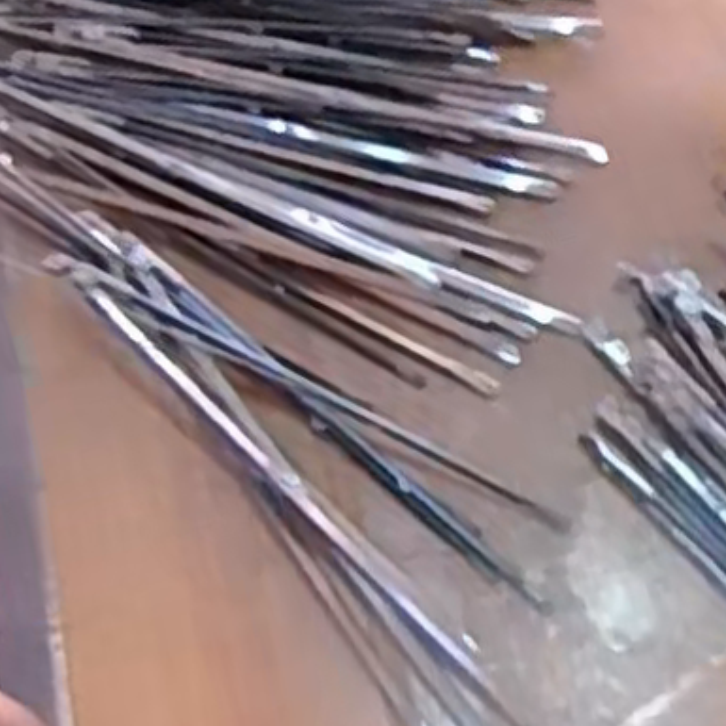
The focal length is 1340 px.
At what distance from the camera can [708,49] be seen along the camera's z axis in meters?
0.463

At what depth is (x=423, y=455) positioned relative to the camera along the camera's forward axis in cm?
39.6

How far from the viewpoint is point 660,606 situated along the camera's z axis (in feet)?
1.226

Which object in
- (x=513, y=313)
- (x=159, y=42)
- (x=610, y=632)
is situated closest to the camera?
(x=610, y=632)

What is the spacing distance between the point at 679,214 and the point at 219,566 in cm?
18.3

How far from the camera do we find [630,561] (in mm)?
380

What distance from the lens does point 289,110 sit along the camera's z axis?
1.480ft

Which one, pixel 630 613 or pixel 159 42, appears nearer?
pixel 630 613

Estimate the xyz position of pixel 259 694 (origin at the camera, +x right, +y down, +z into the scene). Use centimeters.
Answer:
(-2.7, 8.8, 37.4)

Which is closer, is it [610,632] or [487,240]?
[610,632]

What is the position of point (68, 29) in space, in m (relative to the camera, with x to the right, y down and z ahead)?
(-0.102, -0.117, 0.466)

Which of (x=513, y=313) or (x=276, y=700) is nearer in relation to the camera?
(x=276, y=700)

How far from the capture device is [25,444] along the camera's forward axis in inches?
16.02

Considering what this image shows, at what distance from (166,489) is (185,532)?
0.56 inches

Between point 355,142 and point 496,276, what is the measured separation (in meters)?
0.067

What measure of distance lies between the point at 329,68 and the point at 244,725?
0.707 feet

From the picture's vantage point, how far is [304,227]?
1.418 feet

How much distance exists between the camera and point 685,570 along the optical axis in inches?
14.83

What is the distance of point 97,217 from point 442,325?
0.116m

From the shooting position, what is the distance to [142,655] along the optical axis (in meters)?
0.382

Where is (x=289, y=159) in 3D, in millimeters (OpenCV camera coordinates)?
(-24, -68, 442)

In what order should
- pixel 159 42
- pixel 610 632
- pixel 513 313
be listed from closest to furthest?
1. pixel 610 632
2. pixel 513 313
3. pixel 159 42

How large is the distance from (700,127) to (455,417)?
0.136 meters
